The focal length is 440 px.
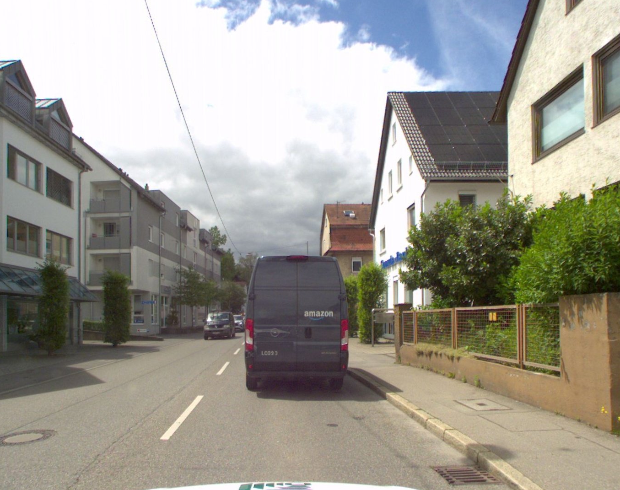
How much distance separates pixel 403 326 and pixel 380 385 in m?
4.49

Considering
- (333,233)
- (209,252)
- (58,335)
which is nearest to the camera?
(58,335)

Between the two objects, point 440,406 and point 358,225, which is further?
point 358,225

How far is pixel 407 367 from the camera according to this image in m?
11.6

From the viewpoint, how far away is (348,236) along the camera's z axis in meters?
47.7

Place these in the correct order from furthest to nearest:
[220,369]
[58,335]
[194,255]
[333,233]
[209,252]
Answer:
[209,252] → [194,255] → [333,233] → [58,335] → [220,369]

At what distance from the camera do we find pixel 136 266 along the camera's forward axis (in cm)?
3387

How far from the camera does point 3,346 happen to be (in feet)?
58.2

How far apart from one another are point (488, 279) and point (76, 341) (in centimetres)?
2266

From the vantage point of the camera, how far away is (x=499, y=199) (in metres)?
10.6

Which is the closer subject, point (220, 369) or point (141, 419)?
point (141, 419)

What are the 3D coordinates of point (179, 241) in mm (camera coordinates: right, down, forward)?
(-13763, -337, 45645)

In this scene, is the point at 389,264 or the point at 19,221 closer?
the point at 19,221

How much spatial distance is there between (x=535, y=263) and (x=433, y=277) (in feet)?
17.7

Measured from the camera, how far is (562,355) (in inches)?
240

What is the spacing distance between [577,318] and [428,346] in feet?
16.9

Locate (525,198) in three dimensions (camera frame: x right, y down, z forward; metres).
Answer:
(4.71, -0.95, 10.64)

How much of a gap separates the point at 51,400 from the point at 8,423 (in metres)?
1.89

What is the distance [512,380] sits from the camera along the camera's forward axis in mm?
7176

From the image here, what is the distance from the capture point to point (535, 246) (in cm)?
673

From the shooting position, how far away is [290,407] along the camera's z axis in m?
7.07

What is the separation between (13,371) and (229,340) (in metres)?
16.4

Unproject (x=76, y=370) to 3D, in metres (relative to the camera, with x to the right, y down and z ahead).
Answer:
(-7.15, 3.72, 12.48)
